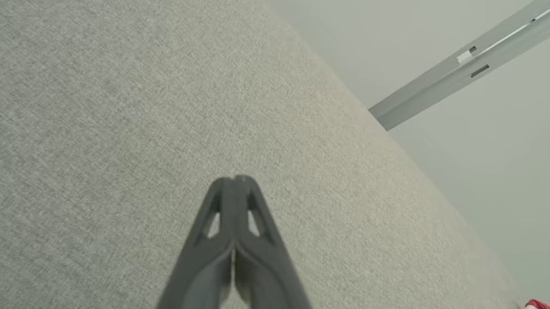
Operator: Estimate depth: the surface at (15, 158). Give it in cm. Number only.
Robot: 14.4
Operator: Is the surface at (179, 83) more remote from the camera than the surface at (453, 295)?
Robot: no
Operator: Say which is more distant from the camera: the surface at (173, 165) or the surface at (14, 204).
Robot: surface at (173, 165)
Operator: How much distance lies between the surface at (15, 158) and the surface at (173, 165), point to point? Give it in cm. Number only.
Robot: 7.8
